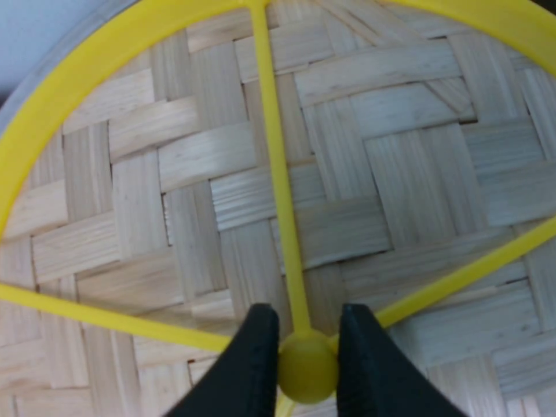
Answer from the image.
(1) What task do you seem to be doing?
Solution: I seem to be gripping the rounded yellow piece where the thin yellow bars meet, perhaps to lift or place the yellow-framed object.
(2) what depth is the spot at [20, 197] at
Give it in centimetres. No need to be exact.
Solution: 15
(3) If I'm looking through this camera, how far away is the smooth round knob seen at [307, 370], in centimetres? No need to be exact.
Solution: 11
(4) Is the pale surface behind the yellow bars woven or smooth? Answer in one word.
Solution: Woven
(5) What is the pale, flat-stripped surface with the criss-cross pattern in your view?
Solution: It is a woven surface that looks like bamboo or a similar plant fibre.
